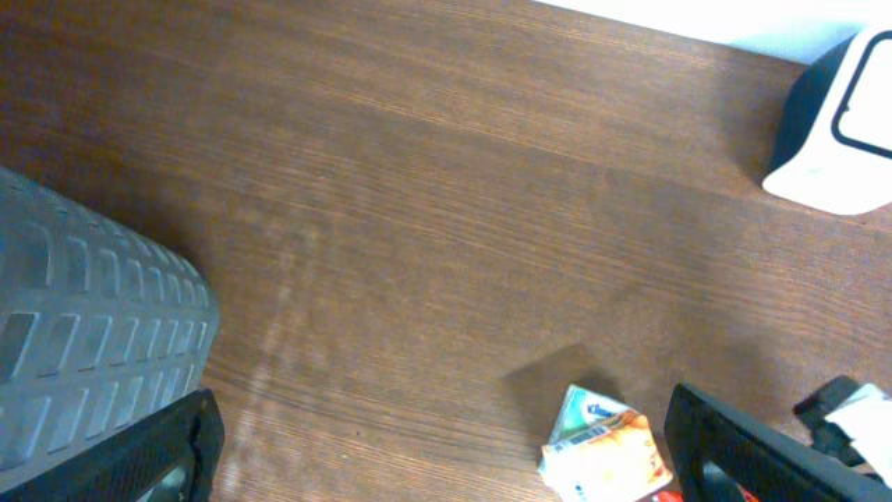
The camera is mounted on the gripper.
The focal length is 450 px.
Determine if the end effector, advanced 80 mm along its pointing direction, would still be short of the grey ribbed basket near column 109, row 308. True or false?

True.

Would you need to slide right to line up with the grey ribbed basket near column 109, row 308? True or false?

False.

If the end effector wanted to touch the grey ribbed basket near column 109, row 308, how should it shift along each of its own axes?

168 mm to the left, then 51 mm down, then 116 mm forward.

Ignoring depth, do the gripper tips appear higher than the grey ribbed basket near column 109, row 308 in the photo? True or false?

False.

